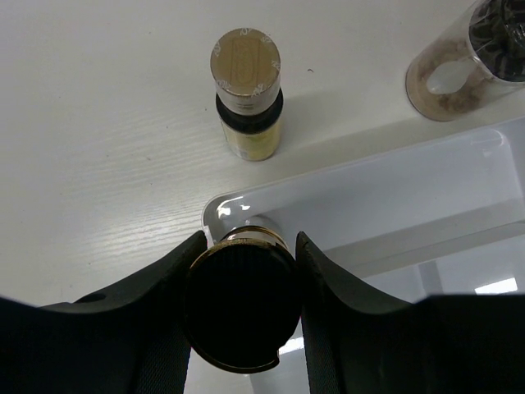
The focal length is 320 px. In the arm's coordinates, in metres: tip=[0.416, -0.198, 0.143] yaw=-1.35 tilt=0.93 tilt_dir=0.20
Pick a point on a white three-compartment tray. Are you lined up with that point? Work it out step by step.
White three-compartment tray: pixel (422, 221)
Spot straight below the gripper: (249, 236)
Gap right in the picture ≈ 0.146 m
Gap up in the picture ≈ 0.006 m
Picture right, in the arm's axes = (cos(yaw), sin(yaw)) = (cos(-1.35), sin(-1.35)) = (0.219, -0.976)
Picture up, in the arm's axes = (-sin(yaw), cos(yaw)) = (0.976, 0.219)
Move = gap right × picture right + gap up × picture up = 0.146 × (0.219, -0.976) + 0.006 × (0.976, 0.219) = (0.038, -0.141) m
Goal = tip + move = (0.416, -0.198) + (0.038, -0.141) = (0.454, -0.339) m
Distance to move = √(0.038² + (-0.141)²) = 0.146 m
Lined up (within 0.02 m)? 0.146 ≥ 0.02, so no
